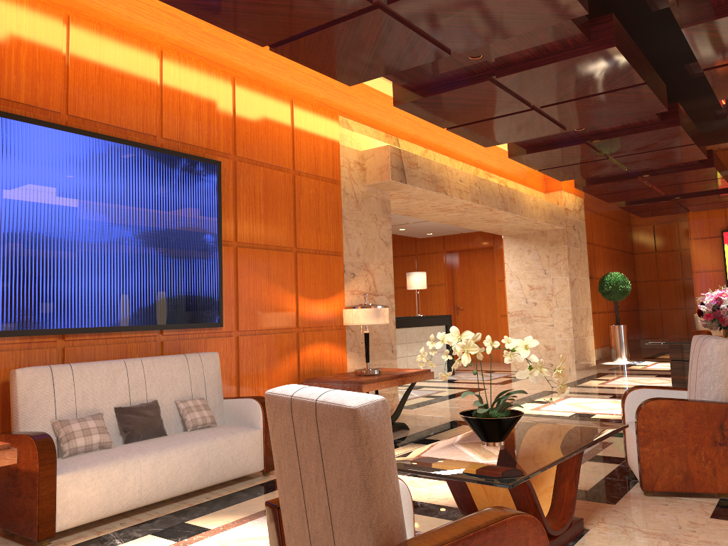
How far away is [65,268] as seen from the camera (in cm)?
432

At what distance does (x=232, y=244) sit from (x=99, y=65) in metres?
1.83

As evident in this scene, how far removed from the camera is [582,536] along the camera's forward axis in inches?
129

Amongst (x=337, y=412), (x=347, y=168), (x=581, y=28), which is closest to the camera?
(x=337, y=412)

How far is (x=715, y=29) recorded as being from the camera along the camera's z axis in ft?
16.0

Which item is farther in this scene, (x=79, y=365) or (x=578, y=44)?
(x=578, y=44)

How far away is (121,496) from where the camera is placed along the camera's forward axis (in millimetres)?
3755

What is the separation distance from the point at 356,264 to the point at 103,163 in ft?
10.7

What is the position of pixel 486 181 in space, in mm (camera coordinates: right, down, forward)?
(1846, -996, 9482)

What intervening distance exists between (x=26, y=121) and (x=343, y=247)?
3.60 m

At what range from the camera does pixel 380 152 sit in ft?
24.4

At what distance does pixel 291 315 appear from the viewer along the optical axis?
6190 millimetres

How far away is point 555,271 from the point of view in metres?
12.3

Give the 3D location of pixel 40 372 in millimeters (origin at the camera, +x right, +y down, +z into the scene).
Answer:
(-2021, 776, 3931)

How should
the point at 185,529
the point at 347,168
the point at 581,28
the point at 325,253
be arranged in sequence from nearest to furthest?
1. the point at 185,529
2. the point at 581,28
3. the point at 325,253
4. the point at 347,168

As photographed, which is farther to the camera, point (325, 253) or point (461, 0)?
point (325, 253)

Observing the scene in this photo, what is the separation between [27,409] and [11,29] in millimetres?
2504

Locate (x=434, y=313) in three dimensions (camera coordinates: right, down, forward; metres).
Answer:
(1.72, 1.61, 15.34)

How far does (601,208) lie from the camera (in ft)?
51.8

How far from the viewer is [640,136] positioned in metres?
7.88

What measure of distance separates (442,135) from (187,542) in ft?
22.8

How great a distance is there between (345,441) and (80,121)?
12.5ft
